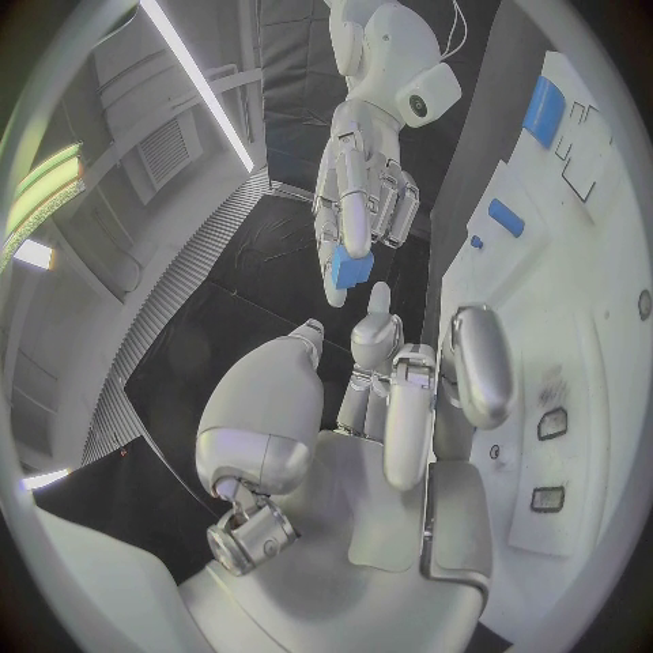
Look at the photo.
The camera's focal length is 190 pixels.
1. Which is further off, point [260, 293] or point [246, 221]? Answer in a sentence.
Between point [246, 221] and point [260, 293], the one that lies farther from the camera is point [246, 221].
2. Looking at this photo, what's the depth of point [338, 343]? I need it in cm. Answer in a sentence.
The photo places point [338, 343] at a depth of 79cm.
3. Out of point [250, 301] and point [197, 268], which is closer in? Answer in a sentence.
Of point [250, 301] and point [197, 268], the camera is closer to point [250, 301].
